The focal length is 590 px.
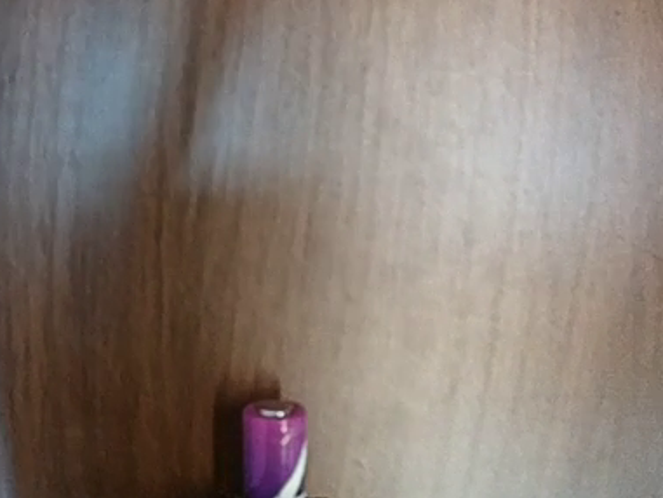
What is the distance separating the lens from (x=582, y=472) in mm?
117

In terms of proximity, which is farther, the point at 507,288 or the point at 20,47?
the point at 507,288

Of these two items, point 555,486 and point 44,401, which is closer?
point 44,401

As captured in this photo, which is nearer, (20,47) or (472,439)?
(20,47)

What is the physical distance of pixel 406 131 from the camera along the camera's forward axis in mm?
101

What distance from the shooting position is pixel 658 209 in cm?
11.6

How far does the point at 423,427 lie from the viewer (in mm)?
107

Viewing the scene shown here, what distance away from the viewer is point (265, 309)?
0.098 m

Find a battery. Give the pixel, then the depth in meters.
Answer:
(275, 453), 0.086 meters

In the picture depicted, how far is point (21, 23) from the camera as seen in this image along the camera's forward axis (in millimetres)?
84

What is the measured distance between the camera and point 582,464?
0.117 meters

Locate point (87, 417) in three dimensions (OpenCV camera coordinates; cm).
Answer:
(-4.1, 3.0, 9.3)

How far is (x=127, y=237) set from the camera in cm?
9.2

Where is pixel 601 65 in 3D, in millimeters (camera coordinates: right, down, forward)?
(57, -37, 110)

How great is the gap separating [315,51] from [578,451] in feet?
0.323

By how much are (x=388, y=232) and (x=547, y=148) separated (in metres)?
0.036

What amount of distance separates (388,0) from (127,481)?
0.098 m

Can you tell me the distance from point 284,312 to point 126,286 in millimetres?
27
